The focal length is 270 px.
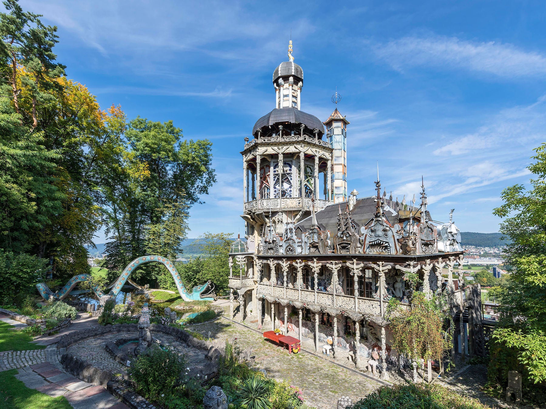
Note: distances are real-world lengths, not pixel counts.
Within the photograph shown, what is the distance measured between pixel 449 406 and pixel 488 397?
23.5 feet

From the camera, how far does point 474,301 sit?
18.5 m

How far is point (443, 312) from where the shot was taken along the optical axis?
49.4 ft

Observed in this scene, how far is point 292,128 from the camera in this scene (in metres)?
27.9

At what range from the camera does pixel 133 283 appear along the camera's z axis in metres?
35.1

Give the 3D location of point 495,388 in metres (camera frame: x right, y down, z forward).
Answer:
(10.42, 8.67, 13.12)

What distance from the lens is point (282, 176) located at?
27.0 metres

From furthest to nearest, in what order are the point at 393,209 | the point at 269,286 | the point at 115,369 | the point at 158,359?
1. the point at 269,286
2. the point at 393,209
3. the point at 115,369
4. the point at 158,359

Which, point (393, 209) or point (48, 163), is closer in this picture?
point (393, 209)

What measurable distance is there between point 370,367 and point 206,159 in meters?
33.6

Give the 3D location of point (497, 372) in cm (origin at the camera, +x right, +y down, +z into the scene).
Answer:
(1077, 808, 1342)

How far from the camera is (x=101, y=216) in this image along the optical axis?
31.7m

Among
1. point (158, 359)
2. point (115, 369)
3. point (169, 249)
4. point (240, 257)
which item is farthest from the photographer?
point (169, 249)

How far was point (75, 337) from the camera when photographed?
16.3 meters

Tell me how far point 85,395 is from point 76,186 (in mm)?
26553

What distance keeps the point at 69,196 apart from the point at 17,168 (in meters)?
7.00

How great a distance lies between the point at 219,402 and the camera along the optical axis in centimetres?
701

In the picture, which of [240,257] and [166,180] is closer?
[240,257]

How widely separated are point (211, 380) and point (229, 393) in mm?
2479

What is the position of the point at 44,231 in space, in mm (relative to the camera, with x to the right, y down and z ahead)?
(-23468, 2801, 26625)

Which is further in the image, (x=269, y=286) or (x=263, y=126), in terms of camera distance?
(x=263, y=126)

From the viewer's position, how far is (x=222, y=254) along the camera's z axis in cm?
4009

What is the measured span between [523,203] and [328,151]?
55.4 feet
